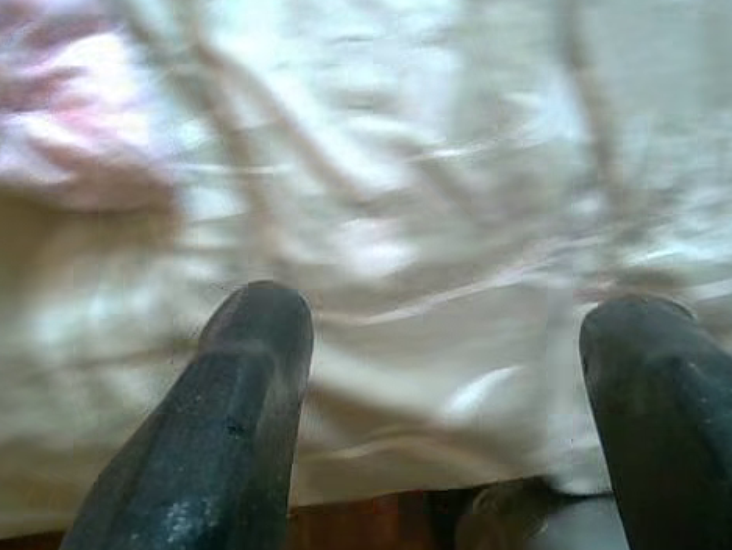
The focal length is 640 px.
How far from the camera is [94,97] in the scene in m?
0.247

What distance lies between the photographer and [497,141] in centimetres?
24.9

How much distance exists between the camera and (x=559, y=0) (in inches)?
10.03

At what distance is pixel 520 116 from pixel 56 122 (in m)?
0.174

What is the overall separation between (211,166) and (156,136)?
0.025 metres

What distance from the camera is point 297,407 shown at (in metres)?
0.090

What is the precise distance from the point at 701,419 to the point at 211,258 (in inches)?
8.26

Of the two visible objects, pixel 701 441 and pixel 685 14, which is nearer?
pixel 701 441

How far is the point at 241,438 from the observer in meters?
0.063

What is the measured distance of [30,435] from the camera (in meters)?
0.255

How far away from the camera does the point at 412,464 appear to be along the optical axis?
267mm

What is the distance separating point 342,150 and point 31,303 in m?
0.134

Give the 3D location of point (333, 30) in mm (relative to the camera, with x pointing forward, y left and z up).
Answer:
(255, 14, 98)

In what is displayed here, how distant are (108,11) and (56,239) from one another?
3.68 inches

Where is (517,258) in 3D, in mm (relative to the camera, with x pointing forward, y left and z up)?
(247, -59, 6)

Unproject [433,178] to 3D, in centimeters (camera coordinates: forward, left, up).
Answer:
(24.8, -2.6, 3.8)

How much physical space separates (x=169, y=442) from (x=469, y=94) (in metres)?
0.217

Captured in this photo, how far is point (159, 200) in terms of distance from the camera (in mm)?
251

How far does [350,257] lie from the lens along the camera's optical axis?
0.812ft

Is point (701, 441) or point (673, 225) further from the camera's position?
point (673, 225)

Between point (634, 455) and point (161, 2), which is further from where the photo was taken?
point (161, 2)
